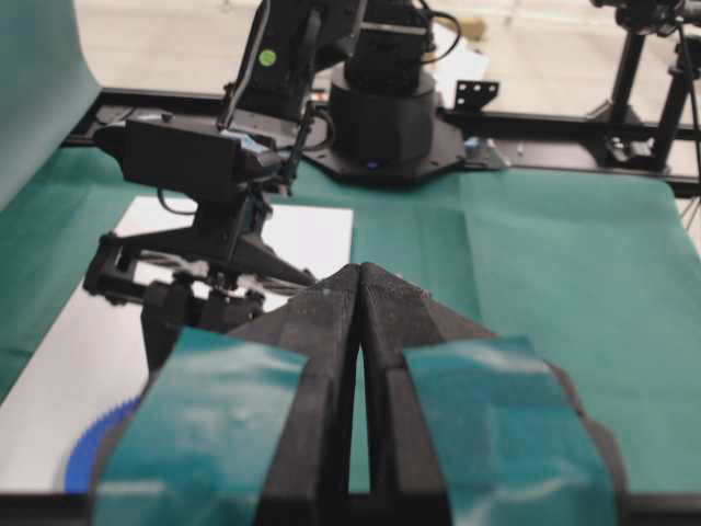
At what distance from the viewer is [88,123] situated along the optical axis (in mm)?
830

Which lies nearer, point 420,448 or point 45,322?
point 420,448

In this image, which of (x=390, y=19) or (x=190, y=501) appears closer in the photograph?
(x=190, y=501)

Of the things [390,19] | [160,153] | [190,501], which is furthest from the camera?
[390,19]

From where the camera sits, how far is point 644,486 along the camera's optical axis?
1.338 ft

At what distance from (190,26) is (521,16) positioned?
7.186 ft

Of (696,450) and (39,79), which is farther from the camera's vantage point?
(39,79)

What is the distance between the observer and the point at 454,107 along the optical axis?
89.8cm

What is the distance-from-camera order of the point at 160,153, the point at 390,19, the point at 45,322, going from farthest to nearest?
the point at 390,19
the point at 45,322
the point at 160,153

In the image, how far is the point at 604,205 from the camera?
0.703 meters

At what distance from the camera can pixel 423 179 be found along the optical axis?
72.5 centimetres

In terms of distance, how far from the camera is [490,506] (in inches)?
2.38

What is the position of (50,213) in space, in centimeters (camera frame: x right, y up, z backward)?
(-26.5, 4.2, -64.2)

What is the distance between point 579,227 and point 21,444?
1.684 ft

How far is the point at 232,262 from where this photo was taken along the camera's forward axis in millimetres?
368

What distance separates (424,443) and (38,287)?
531mm

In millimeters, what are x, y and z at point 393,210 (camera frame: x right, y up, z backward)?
(54, 46, -675)

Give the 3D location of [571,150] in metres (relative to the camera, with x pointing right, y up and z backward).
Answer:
(0.278, 0.128, -0.830)

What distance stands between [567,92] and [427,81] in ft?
9.227

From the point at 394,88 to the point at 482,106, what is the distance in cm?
21.9

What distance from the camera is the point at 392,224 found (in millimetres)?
653

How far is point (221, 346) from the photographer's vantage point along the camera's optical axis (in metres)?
0.083

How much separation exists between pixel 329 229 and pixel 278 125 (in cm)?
21.5
